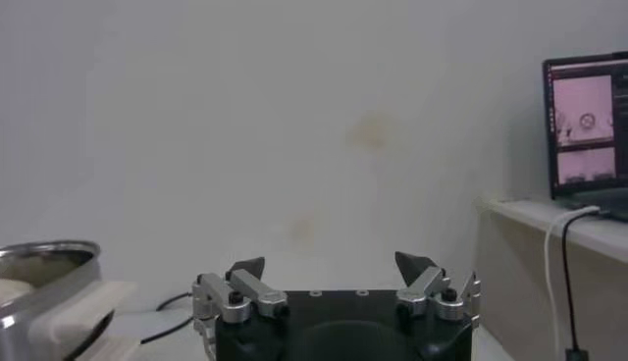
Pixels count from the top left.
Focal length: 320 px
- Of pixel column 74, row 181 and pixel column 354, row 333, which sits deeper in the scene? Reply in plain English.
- I'd go with pixel column 74, row 181.
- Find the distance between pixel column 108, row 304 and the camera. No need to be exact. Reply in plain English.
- The depth is 0.30 meters.
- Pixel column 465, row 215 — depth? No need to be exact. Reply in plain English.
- 0.69 meters or so.
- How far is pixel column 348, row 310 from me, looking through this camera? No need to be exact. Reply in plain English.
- Maybe 0.15 meters.
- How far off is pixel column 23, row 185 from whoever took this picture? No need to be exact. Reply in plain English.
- It's about 0.63 meters away.
